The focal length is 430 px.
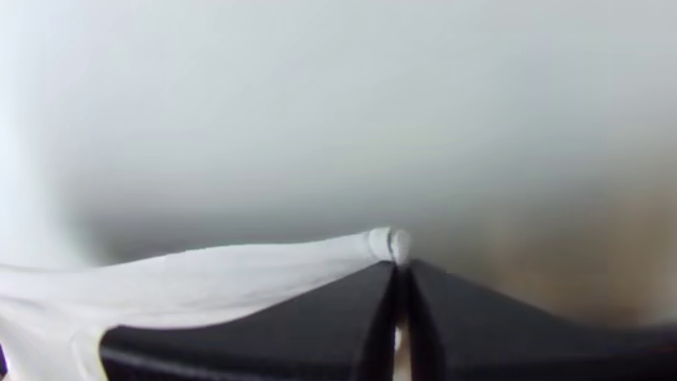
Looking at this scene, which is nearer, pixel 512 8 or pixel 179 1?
pixel 512 8

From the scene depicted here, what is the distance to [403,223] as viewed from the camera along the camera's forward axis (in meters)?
0.37

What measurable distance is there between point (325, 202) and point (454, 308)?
315mm

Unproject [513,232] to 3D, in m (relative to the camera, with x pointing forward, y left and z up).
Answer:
(0.348, -0.149, -0.038)

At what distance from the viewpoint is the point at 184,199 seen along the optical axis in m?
0.42

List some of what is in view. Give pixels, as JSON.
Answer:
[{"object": "shirt", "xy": [218, 278]}]

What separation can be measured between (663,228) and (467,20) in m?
0.26

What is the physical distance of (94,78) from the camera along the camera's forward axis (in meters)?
0.36

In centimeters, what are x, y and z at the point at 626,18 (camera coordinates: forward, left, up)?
(22.2, -18.8, 11.4)

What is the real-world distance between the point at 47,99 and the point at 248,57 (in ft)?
0.91

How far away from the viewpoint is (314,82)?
31.2cm

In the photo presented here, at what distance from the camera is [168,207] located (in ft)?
1.43

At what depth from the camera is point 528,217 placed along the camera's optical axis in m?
0.34

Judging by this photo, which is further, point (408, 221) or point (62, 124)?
point (62, 124)

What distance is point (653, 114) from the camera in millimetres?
254

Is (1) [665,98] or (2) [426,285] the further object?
(1) [665,98]

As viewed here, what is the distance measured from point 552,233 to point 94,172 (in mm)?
480

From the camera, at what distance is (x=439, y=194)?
1.125 ft
